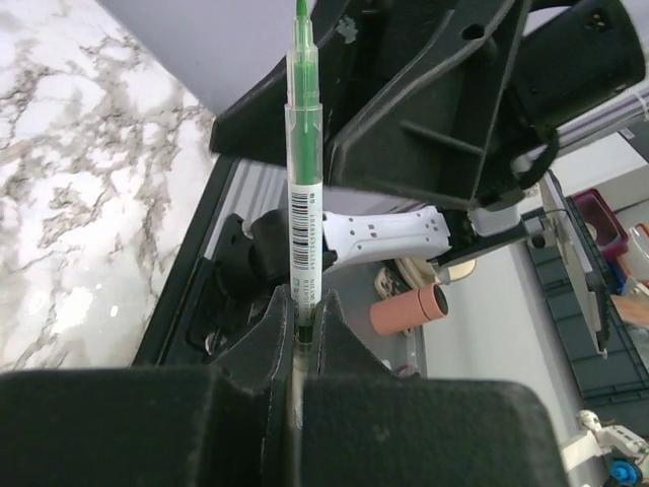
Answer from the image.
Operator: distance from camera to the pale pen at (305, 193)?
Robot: 110 mm
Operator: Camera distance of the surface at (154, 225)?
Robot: 439 mm
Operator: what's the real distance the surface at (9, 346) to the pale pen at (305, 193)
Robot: 306 mm
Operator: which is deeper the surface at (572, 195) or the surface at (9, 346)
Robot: the surface at (572, 195)
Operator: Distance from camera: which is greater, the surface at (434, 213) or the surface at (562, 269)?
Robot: the surface at (562, 269)
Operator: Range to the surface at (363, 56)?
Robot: 195 mm
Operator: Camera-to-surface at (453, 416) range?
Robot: 31 mm
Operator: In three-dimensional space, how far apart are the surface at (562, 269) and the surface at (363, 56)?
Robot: 2446 mm
